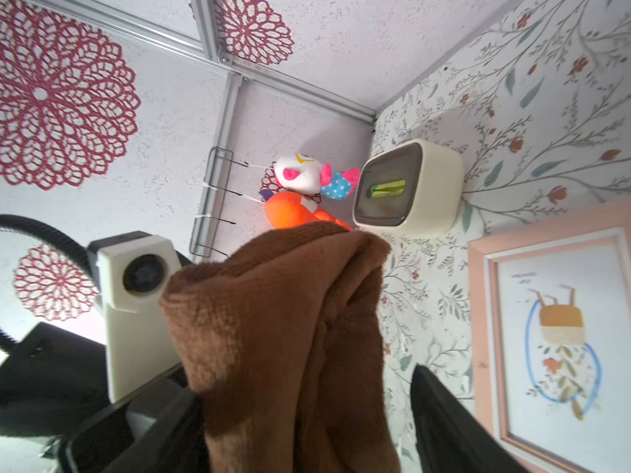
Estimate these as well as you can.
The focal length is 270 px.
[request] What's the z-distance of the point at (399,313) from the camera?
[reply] 17.0 inches
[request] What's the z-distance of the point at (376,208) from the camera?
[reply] 16.8 inches
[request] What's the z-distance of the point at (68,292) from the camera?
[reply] 23.7 inches
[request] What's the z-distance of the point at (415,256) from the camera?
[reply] 16.5 inches
